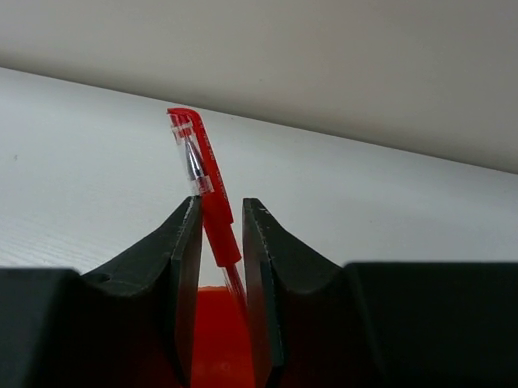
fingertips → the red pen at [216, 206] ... 1.6 centimeters
